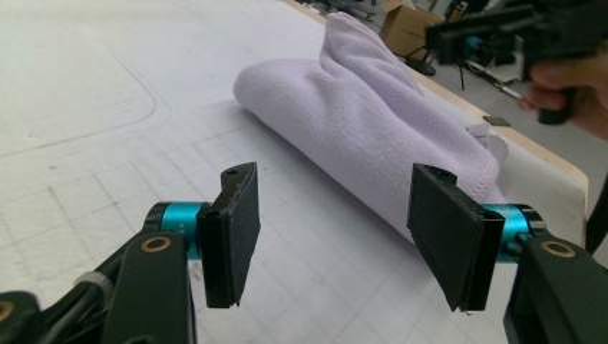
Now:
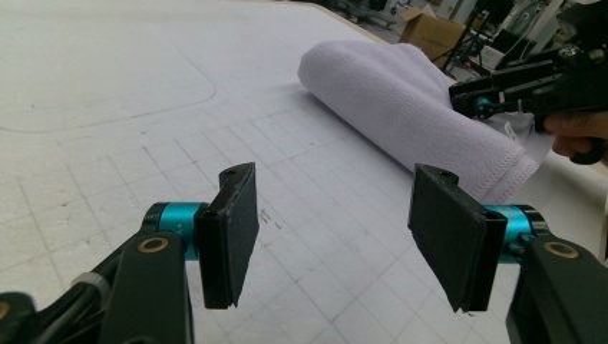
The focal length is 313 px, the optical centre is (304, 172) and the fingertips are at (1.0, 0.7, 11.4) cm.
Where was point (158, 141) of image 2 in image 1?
[71, 177]
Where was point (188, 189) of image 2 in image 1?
[102, 243]
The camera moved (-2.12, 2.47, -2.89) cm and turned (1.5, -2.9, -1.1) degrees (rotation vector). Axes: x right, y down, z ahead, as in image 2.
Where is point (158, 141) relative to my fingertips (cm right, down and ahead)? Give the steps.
In image 1: (71, 177)
Lens distortion: small
With the camera's turn undone = (71, 177) rotated by (-1.5, 2.9, 1.1) degrees = (94, 181)
Disparity in x = 94 - 158 = -64 px
Pixels from centre = 94 - 304 = -210 px
Depth = (focal length * move right - pixels from centre * move ahead) / disparity = (313 * (-2.12) - (-210) * (-2.89)) / (-64) = (-663.56 - 606.9) / (-64) = -1270.46 / (-64) = 19.9 cm
Right of the camera = (x - centre x) * depth / focal length = (158 - 304) * 19.9 / 313 = -9.3 cm
Down from the camera = (y - centre y) * depth / focal length = (141 - 172) * 19.9 / 313 = -2.0 cm
Offset = (right, down, depth) - fingertips = (-9.3, -2.0, 19.9) - (1.0, 0.7, 11.4) = (-10.3, -2.7, 8.5) cm
Between the fingers? no
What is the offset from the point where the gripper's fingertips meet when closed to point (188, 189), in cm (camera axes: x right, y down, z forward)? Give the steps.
In image 1: (102, 243)
Lens distortion: small
With the camera's turn undone = (102, 243) rotated by (-1.5, 2.9, 1.1) degrees = (121, 246)
Disparity in x = 121 - 188 = -67 px
Pixels from centre = 121 - 304 = -183 px
Depth = (focal length * move right - pixels from centre * move ahead) / disparity = (313 * (-2.12) - (-183) * (-2.89)) / (-67) = (-663.56 - 528.87) / (-67) = -1192.43 / (-67) = 17.8 cm
Right of the camera = (x - centre x) * depth / focal length = (188 - 304) * 17.8 / 313 = -6.6 cm
Down from the camera = (y - centre y) * depth / focal length = (189 - 172) * 17.8 / 313 = 1.0 cm
Offset = (right, down, depth) - fingertips = (-6.6, 1.0, 17.8) - (1.0, 0.7, 11.4) = (-7.6, 0.3, 6.4) cm
Between the fingers? no
